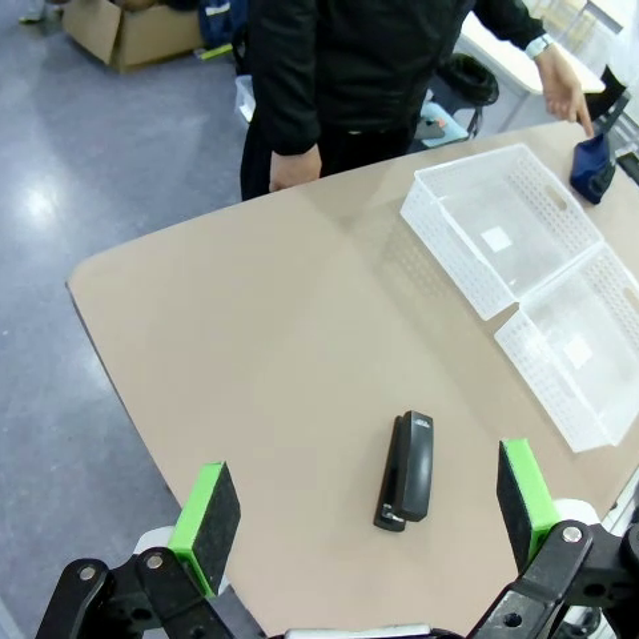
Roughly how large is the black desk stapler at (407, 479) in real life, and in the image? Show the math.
Actual span ≈ 12.1 cm
Endpoints: (397, 532), (421, 414)
Span in the image = sqrt((421 - 397)^2 + (532 - 414)^2) = 120 px
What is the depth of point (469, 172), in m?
0.674
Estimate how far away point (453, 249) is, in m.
0.598
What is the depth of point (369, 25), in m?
0.621
